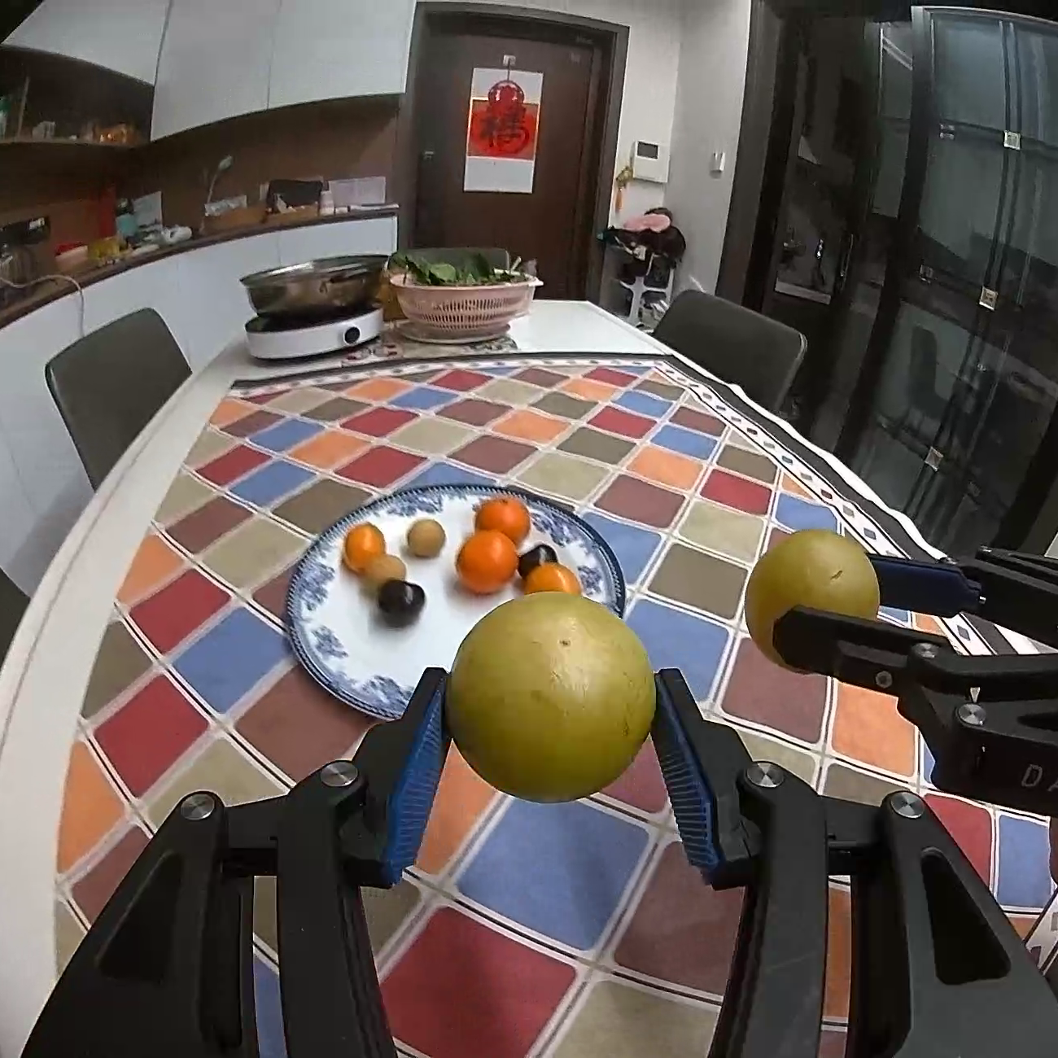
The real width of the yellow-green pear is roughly 45 mm.
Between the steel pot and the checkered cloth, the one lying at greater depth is the steel pot.
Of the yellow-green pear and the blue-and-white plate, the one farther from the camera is the blue-and-white plate.
